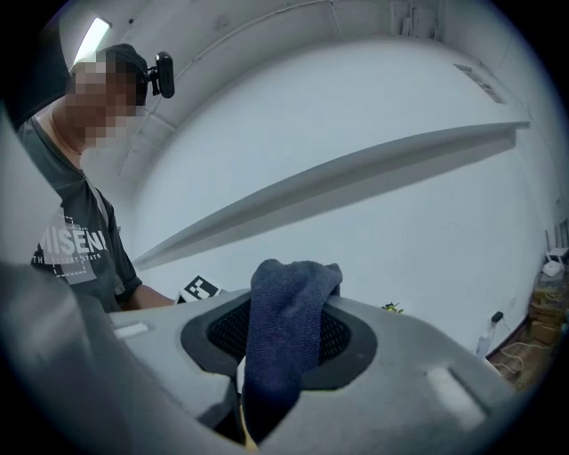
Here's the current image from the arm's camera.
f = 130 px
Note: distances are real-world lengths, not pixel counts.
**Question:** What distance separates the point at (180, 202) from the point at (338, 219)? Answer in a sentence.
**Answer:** A string stretched from the point at (180, 202) to the point at (338, 219) would measure 109.0 cm.

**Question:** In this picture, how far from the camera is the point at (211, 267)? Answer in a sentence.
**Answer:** Seen from the camera, the point at (211, 267) lies at a depth of 85.3 cm.

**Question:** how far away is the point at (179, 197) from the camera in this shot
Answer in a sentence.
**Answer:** The distance between the lens and the point at (179, 197) is 90.1 cm.

